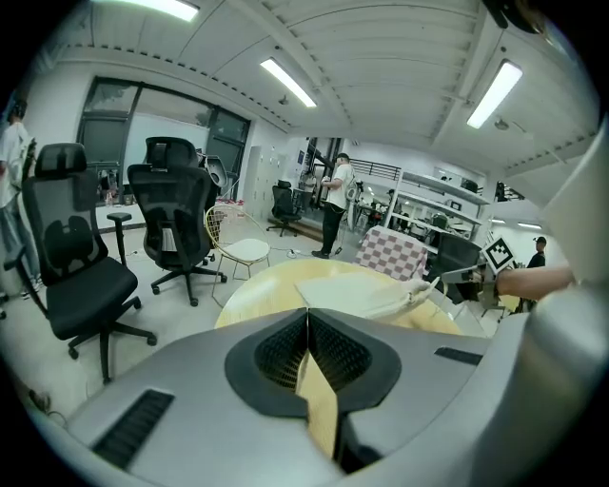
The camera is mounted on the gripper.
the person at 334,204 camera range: 2.11 m
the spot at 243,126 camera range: 2.99 m
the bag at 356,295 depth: 0.33 m
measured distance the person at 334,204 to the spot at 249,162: 2.51 m
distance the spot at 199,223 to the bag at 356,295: 0.97 m
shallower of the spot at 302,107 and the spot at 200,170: the spot at 200,170
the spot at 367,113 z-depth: 2.28 m
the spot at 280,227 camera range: 3.33 m
